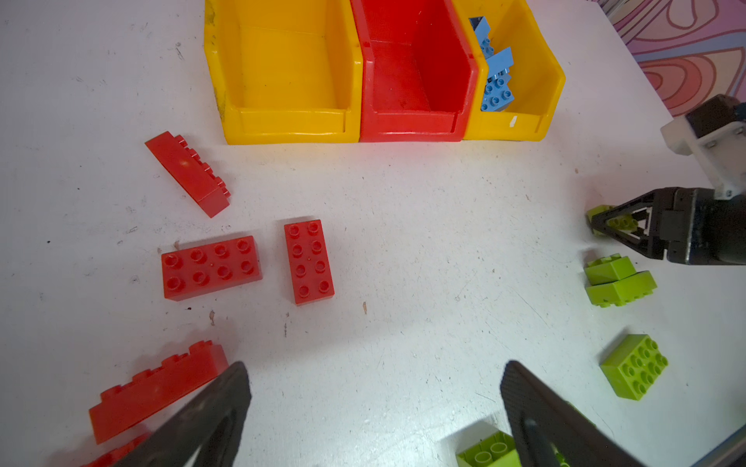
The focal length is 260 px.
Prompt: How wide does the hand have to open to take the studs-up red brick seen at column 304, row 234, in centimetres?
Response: around 3.1 centimetres

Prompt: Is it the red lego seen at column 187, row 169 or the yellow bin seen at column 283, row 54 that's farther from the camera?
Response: the yellow bin

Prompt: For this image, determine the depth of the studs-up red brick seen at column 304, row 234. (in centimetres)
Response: around 22.6 centimetres

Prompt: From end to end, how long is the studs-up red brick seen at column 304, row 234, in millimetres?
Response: around 63 millimetres

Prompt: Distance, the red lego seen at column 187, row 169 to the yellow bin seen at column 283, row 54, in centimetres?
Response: around 17.9 centimetres

